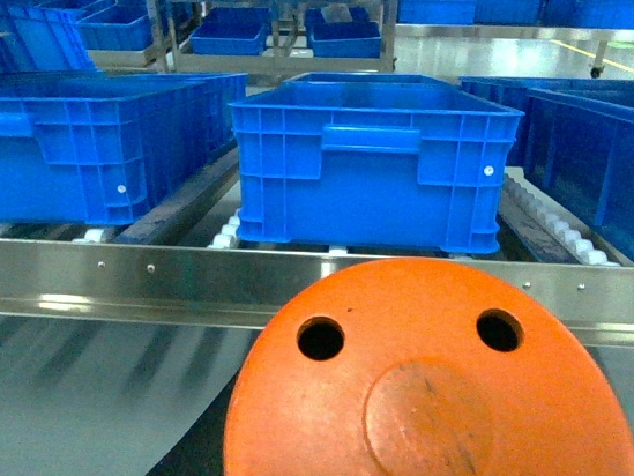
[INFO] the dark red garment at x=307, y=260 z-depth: No dark red garment visible
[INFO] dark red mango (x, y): Can't see any dark red mango
